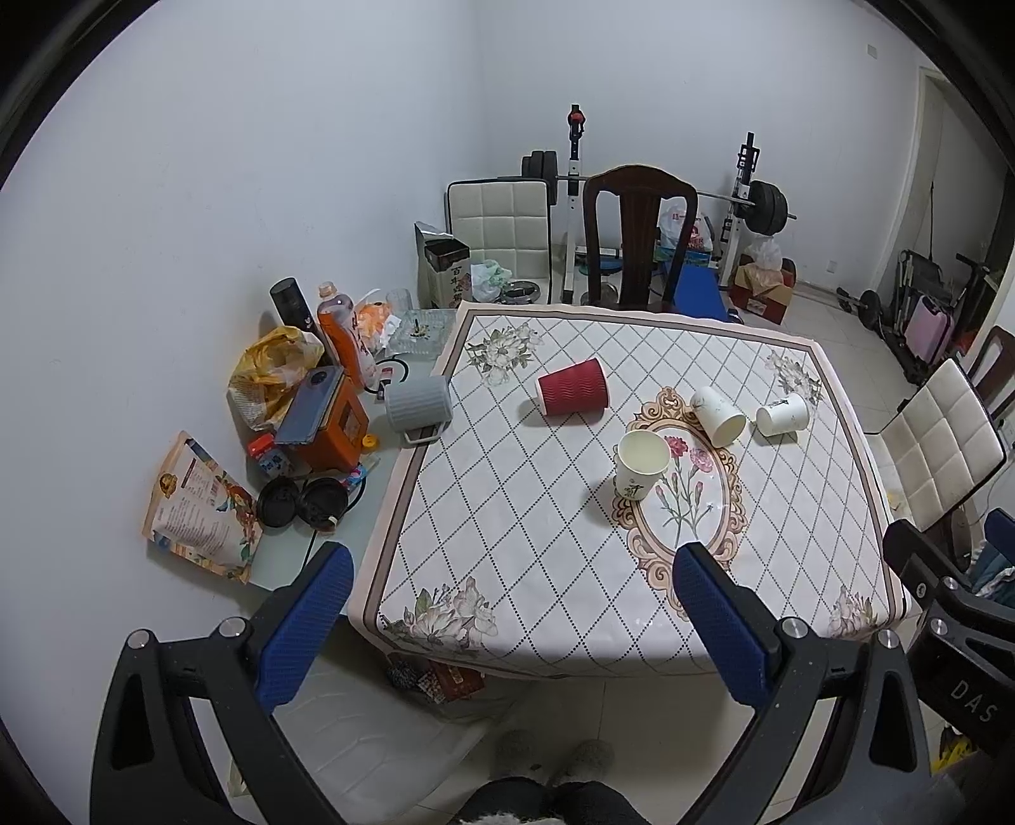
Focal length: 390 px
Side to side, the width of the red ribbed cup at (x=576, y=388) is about 73 millimetres.
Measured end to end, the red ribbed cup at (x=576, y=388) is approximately 111 millimetres.
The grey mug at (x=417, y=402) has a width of 105 millimetres.
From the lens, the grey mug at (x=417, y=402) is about 605 millimetres away.
